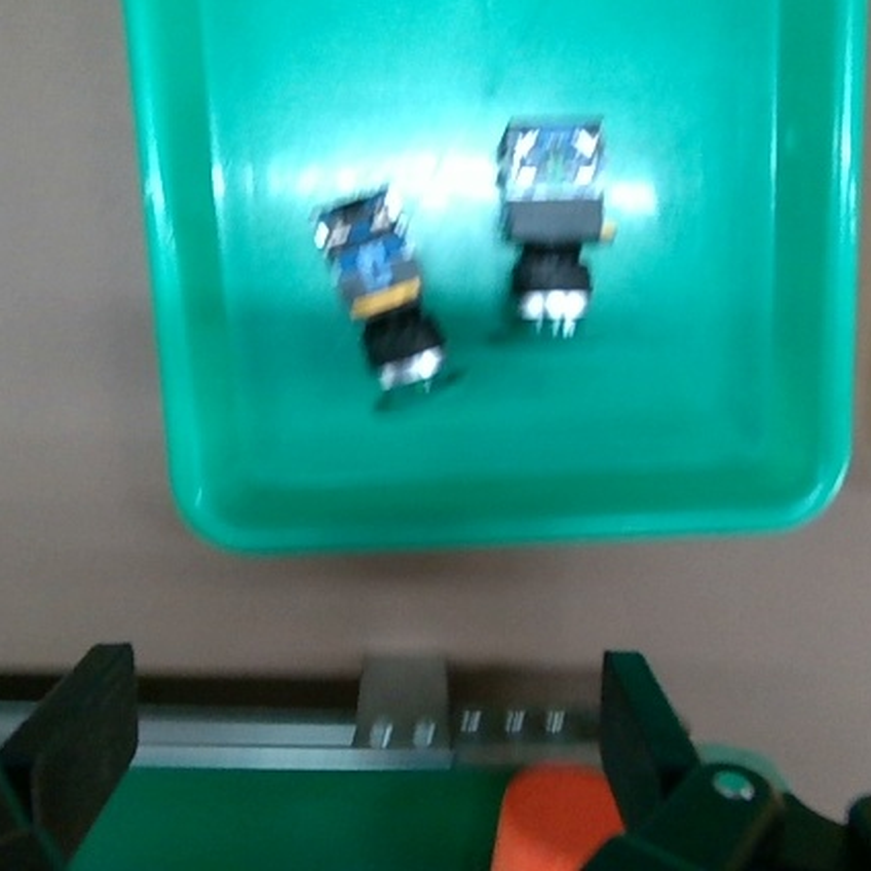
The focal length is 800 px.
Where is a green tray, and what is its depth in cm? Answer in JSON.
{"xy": [337, 40], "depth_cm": 29.3}
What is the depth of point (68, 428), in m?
0.320
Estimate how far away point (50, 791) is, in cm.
11.6
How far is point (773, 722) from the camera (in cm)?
33.6
